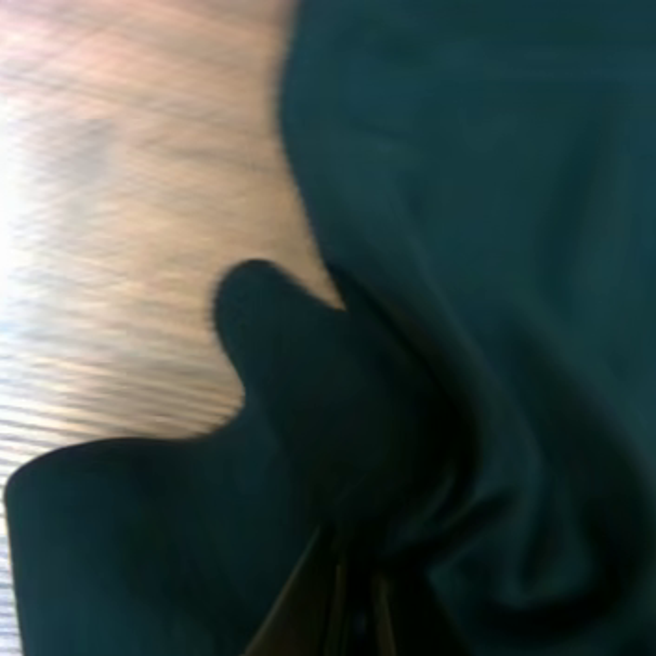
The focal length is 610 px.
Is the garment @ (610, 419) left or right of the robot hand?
right
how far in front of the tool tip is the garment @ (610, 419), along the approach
2.6 inches
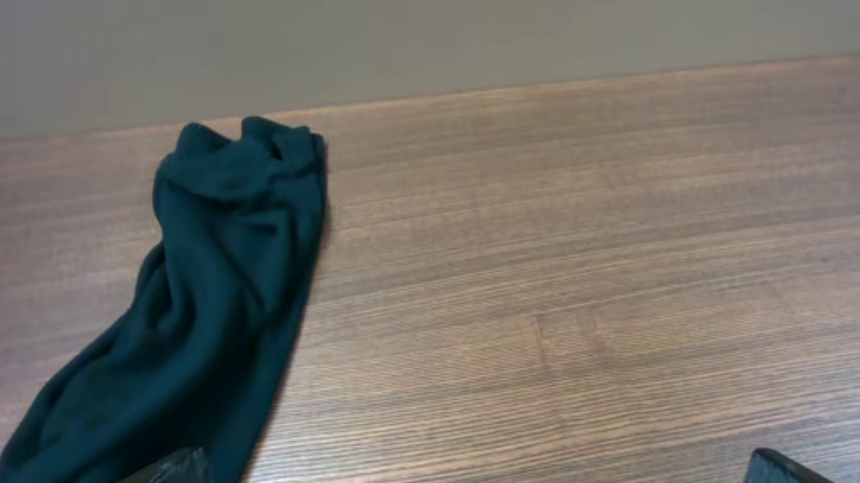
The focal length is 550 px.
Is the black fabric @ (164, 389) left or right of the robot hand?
left
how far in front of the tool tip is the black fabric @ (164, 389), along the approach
6.5 inches
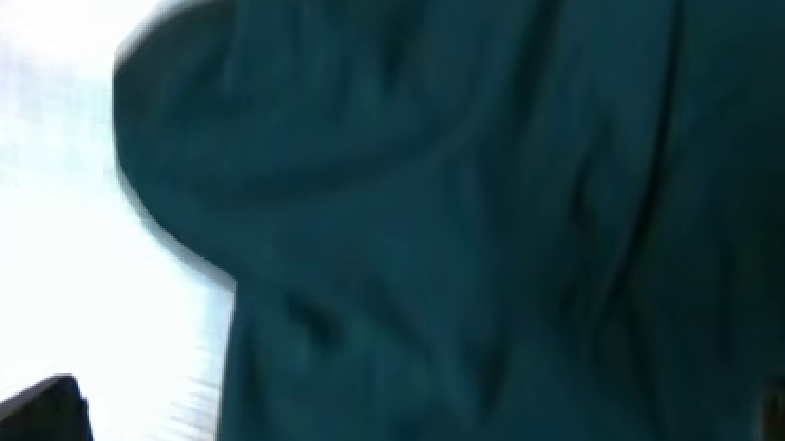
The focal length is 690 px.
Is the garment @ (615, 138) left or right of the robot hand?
right
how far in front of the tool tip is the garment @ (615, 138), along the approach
7.9 inches
